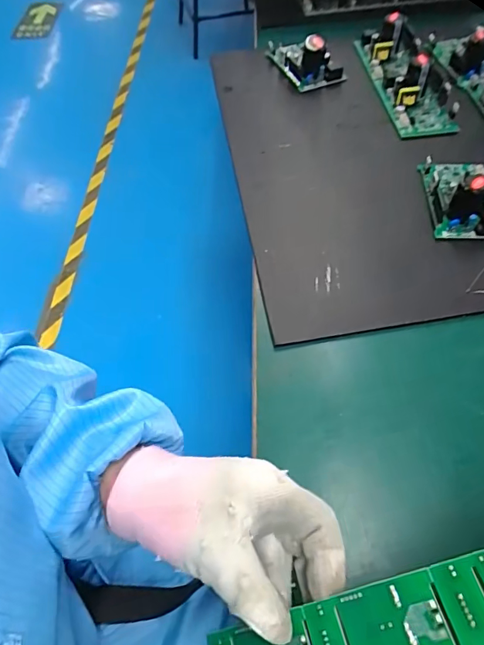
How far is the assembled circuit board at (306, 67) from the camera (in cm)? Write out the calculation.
Opposite edges: (268, 42), (346, 79)
Actual span ~ 11.5 cm
Apparent span = sqrt((346 - 268)**2 + (79 - 42)**2) = 86 px
Focal length ~ 440 px
Depth = focal length * actual span / apparent span = 440 * 11.5 / 86 = 58.8 cm
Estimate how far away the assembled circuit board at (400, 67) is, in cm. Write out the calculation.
Opposite edges: (388, 13), (451, 135)
Actual span ~ 17.4 cm
Apparent span = sqrt((451 - 388)**2 + (135 - 13)**2) = 137 px
Depth = focal length * actual span / apparent span = 440 * 17.4 / 137 = 55.9 cm
